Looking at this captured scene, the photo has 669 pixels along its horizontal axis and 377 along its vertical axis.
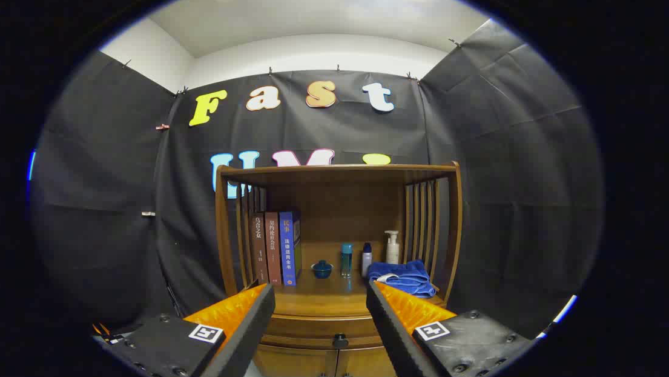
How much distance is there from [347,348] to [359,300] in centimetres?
16.2

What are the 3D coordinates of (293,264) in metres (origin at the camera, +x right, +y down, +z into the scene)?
(-0.119, 0.259, 0.543)

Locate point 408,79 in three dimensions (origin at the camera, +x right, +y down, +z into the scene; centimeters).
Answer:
(59.8, -99.2, 126.0)

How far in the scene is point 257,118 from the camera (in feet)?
3.71

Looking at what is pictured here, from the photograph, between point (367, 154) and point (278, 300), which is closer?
point (278, 300)

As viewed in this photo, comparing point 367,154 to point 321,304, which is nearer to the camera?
point 321,304

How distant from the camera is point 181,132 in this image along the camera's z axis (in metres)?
1.05

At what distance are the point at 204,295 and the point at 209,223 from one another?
571mm

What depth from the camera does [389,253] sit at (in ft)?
2.06

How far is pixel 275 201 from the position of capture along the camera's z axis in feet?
2.38

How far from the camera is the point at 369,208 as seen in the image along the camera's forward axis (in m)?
0.73

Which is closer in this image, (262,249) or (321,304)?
(321,304)

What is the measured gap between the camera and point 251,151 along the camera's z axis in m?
1.09

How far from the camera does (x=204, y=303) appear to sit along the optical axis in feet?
2.89

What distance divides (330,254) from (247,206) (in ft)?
1.22

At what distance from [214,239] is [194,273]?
1.077ft

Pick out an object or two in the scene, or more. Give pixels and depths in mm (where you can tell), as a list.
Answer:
- drawer (321,328): 347 mm
- blue towel (406,278): 444 mm
- tabletop (321,296): 467 mm
- small bowl (322,269): 596 mm
- cabinet (333,366)

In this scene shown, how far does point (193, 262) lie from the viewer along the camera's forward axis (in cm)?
91.4
